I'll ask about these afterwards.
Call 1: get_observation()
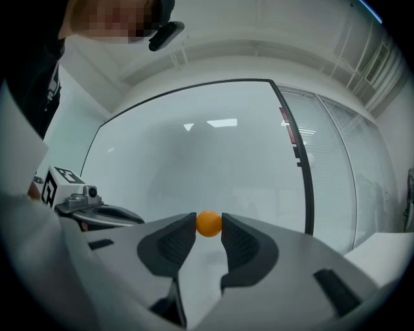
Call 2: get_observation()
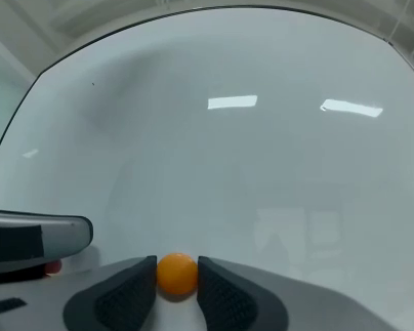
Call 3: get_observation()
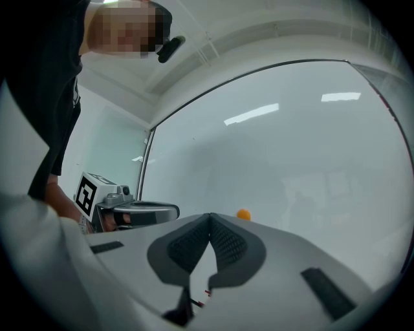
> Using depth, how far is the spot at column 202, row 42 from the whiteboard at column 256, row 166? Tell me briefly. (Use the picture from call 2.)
About 22 centimeters.
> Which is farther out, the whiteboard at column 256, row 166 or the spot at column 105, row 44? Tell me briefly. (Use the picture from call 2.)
The spot at column 105, row 44 is further.
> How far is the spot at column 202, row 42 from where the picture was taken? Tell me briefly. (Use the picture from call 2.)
Somewhere near 22 centimeters.
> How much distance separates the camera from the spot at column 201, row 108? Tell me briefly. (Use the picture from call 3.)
It's roughly 39 centimeters from the lens.
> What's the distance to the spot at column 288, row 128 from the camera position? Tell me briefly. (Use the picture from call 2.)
Looks like 15 centimeters.
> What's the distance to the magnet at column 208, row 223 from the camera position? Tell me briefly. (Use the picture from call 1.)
Estimated at 9 centimeters.
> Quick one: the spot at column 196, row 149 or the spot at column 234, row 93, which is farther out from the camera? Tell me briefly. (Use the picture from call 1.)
Farther: the spot at column 234, row 93
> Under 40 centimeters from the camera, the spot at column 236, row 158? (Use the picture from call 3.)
Yes
